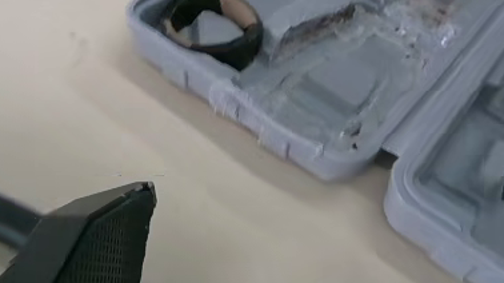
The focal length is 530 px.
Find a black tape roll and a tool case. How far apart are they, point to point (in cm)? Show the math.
Black tape roll: pixel (236, 54), depth ≈ 22.1 cm
Tool case: pixel (486, 82), depth ≈ 23.5 cm
Gap across the image ≈ 11.0 cm
Depth gap = 23.5 − 22.1 = 1.4 cm
Total distance = √(gap across the image² + depth gap²) = √(11.0² + 1.4²) = 11.1 cm
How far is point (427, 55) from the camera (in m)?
0.25
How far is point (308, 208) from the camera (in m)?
0.20
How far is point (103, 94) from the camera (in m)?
0.22
